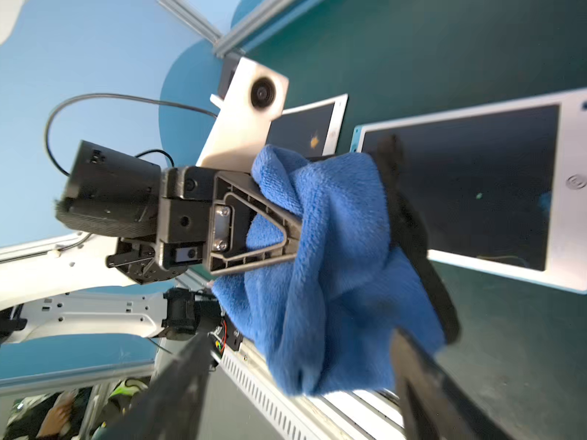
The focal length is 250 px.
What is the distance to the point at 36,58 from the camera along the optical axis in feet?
1.846

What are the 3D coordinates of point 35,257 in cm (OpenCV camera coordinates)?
(-31.2, 4.2, 30.3)

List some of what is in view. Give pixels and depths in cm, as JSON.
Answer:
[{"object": "white-framed drawing tablet", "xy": [476, 183], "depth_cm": 29.6}]

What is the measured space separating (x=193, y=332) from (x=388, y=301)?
510 millimetres

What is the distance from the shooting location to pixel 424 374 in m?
0.073

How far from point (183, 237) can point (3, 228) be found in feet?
2.311

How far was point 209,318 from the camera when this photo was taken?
545 millimetres

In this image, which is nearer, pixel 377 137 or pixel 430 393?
pixel 430 393

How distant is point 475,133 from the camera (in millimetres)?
308

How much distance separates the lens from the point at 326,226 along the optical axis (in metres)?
0.121

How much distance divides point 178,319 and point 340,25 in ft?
2.249

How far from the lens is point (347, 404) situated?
0.348 m

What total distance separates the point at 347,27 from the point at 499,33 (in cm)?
30.3

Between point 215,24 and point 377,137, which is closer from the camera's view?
point 377,137

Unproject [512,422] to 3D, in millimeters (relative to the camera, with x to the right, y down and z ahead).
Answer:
(205, 176, 237)

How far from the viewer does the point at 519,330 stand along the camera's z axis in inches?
9.67

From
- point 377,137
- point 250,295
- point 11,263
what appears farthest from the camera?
point 377,137

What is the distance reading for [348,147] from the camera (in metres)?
0.445
